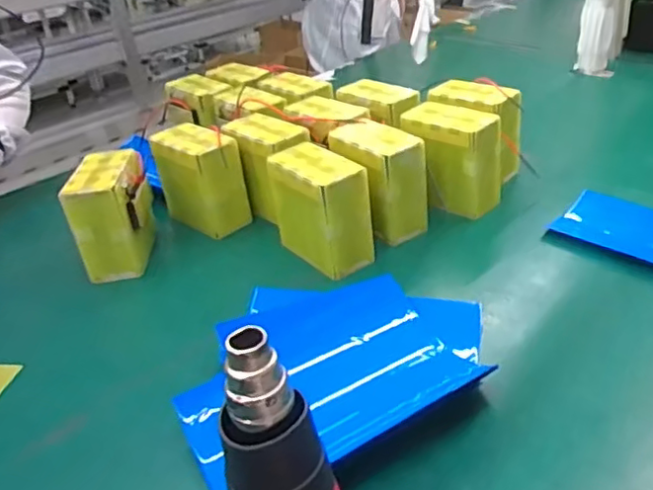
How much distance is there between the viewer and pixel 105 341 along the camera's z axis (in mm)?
840

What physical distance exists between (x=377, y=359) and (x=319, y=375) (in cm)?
6.6

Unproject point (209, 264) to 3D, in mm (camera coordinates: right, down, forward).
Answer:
(-170, 28, 942)

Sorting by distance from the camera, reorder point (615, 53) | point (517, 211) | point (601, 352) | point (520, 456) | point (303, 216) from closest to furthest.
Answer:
point (520, 456)
point (601, 352)
point (303, 216)
point (517, 211)
point (615, 53)

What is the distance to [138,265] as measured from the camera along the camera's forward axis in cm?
92.0

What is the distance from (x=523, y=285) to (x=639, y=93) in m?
0.744

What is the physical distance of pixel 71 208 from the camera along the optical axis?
841 millimetres

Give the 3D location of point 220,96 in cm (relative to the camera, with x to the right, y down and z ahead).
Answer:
(-18.4, -26.3, 111.6)

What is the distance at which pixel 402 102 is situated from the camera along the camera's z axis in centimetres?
101.4

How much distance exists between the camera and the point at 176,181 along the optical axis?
95.8 cm

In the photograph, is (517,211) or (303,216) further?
(517,211)

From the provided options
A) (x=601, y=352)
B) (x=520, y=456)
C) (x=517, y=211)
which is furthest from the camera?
(x=517, y=211)

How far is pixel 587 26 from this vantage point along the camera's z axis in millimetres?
1334

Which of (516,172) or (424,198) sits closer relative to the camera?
(424,198)

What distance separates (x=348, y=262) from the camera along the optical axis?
0.845 m

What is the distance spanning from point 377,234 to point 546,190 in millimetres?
297

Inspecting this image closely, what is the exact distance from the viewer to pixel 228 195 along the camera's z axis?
3.130ft

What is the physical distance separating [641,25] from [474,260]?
40.00 inches

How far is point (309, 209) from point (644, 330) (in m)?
0.427

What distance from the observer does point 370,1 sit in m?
1.735

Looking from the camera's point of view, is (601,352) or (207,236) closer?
(601,352)

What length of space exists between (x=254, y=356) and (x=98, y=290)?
0.639 meters

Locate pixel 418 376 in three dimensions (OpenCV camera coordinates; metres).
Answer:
(0.088, 0.124, 0.588)
